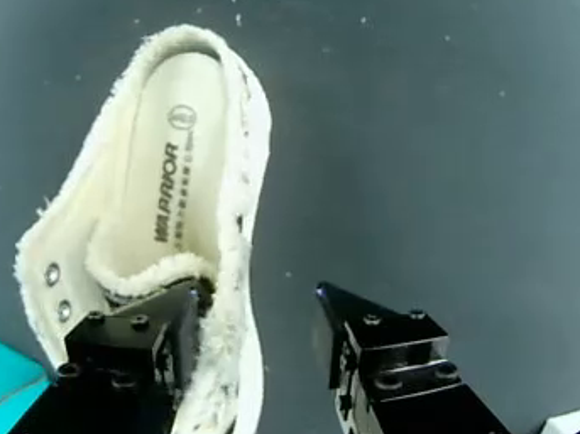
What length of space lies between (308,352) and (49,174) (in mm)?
204

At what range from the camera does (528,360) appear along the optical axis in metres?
0.188

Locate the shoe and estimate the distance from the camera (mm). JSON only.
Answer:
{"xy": [161, 205], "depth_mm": 164}

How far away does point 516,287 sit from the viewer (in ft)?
0.610

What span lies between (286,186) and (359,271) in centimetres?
6.1

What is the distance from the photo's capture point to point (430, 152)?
185 mm

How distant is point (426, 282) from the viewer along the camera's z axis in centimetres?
19.0

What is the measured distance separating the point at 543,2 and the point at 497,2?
0.045 meters

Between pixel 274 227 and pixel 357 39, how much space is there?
116 millimetres

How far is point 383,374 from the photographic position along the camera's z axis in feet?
0.257

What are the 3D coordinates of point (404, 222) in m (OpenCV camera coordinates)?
(0.063, 0.004, 0.189)

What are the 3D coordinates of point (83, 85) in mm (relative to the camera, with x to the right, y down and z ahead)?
(-138, -85, 198)

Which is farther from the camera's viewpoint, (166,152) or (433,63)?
(433,63)

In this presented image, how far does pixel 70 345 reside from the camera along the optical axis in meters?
0.071

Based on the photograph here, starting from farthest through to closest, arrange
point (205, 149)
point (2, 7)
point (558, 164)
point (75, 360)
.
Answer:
point (2, 7), point (558, 164), point (205, 149), point (75, 360)

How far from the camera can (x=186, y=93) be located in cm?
15.5

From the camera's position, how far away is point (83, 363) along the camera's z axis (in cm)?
7.0

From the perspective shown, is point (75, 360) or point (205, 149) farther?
point (205, 149)
